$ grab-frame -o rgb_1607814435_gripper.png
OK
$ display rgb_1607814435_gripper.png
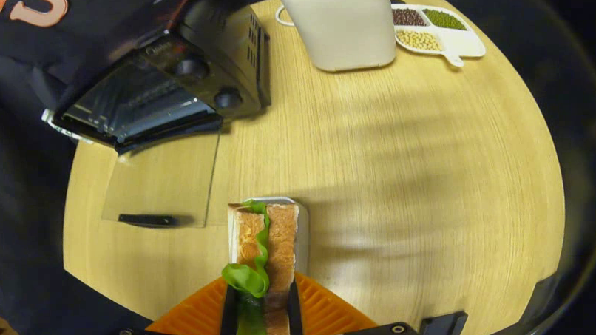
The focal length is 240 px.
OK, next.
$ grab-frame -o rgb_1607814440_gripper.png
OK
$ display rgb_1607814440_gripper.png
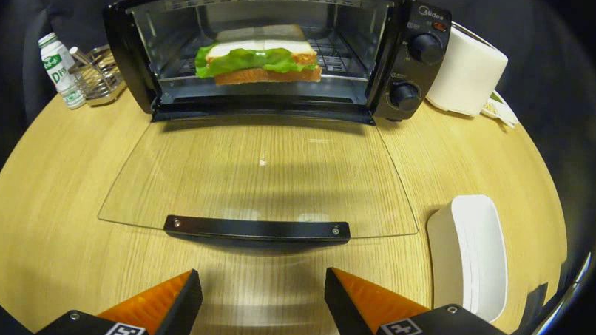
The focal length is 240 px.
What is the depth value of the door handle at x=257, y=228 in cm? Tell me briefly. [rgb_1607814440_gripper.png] 16.1 cm from the camera.
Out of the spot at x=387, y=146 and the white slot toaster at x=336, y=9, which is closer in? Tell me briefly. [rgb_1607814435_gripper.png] The white slot toaster at x=336, y=9.
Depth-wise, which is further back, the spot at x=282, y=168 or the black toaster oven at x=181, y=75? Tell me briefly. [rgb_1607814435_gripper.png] The spot at x=282, y=168.
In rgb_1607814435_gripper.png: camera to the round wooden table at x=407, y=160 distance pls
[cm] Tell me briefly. The camera is 24.9 cm from the round wooden table at x=407, y=160.
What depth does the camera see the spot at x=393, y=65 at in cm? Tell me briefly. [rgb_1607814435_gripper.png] It's 29.1 cm away.
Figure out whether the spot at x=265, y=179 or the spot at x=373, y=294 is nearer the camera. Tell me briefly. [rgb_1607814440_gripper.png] I'd say the spot at x=373, y=294.
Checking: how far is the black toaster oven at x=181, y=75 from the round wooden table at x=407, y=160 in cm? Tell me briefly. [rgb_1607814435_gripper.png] They're about 25.5 cm apart.
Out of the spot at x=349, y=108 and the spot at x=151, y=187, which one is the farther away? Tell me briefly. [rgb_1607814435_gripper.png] Looks like the spot at x=151, y=187.
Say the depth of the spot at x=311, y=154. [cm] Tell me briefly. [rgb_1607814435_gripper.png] That's 29.0 cm.
